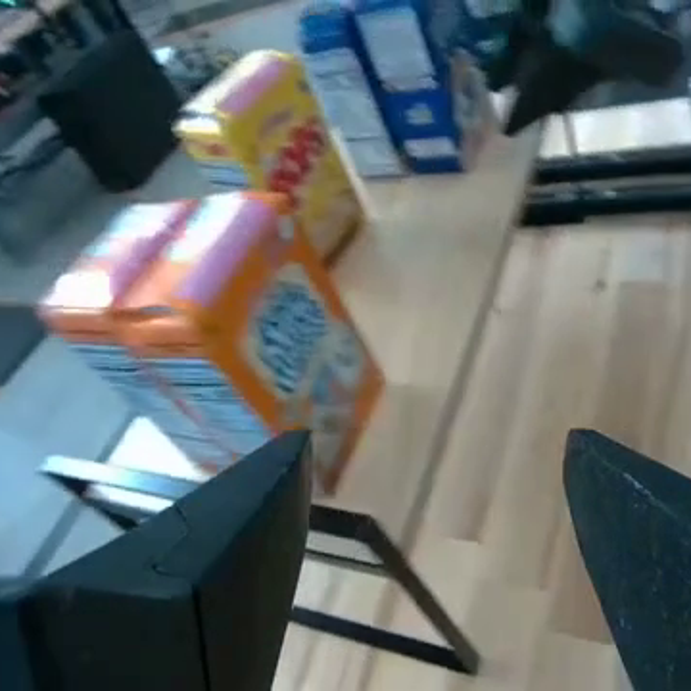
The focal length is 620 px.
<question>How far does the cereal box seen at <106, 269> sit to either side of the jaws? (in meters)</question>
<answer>left 0.126 m</answer>
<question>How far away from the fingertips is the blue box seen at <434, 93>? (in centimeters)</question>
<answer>33.8 cm</answer>
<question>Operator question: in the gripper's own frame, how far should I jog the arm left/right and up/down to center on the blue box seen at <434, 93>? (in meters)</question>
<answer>right 0.017 m / up 0.075 m</answer>
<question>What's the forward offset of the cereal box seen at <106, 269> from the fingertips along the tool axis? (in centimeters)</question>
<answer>15.2 cm</answer>
